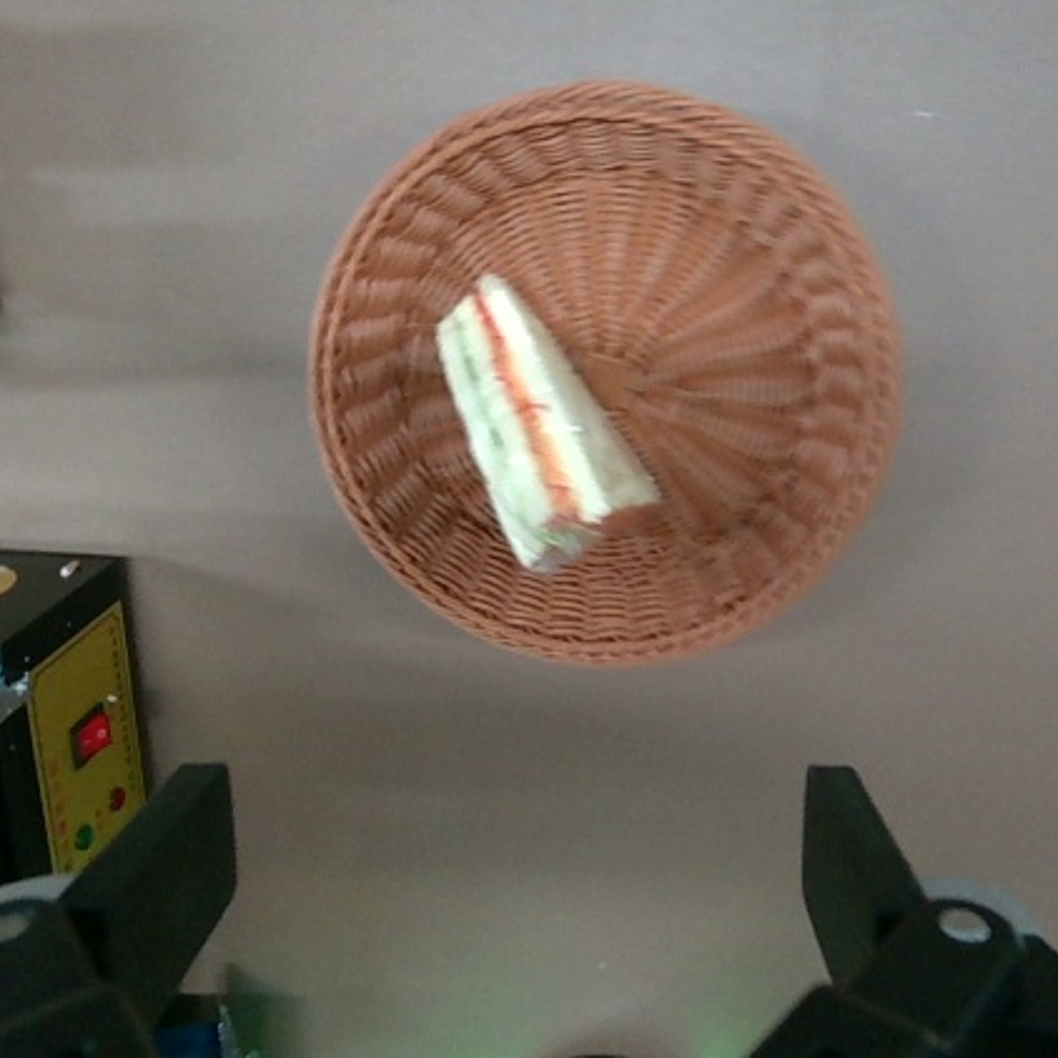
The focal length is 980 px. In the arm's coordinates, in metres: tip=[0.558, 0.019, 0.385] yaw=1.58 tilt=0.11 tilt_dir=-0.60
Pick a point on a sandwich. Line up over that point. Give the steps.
Sandwich: pixel (540, 427)
Going straight down, the gripper lands at: (616, 389)
Gap right in the image: about -0.031 m
Gap up in the image: about -0.003 m
Image right, in the arm's axes = (cos(yaw), sin(yaw)) = (cos(1.58), sin(1.58)) = (-0.009, 1.000)
Image up, in the arm's axes = (-sin(yaw), cos(yaw)) = (-1.000, -0.009)
Move = gap right * image right + gap up * image up = -0.031 * (-0.009, 1.000) + (-0.003) * (-1.000, -0.009) = (0.003, -0.031) m
New position = tip + move = (0.558, 0.019) + (0.003, -0.031) = (0.561, -0.012) m
Distance to move = sqrt(0.003^2 + (-0.031)^2) = 0.031 m
Lined up before the move (within 0.02 m)? 0.031 >= 0.02, so no
